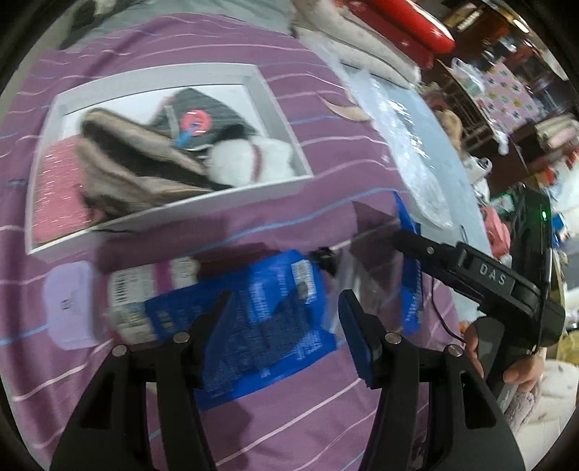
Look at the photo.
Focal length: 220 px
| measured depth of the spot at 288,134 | 8.2 in |
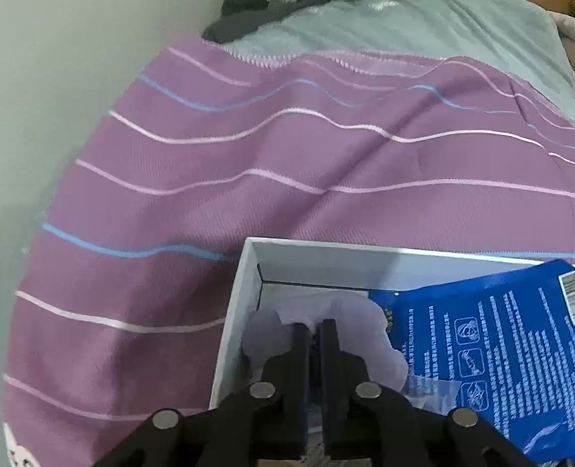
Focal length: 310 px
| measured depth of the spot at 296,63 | 8.4 in |
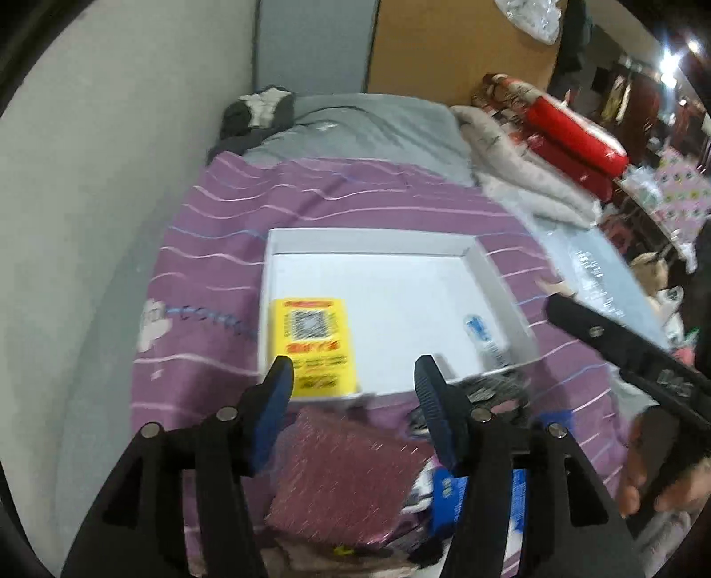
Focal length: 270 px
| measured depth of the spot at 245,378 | 7.6 in |
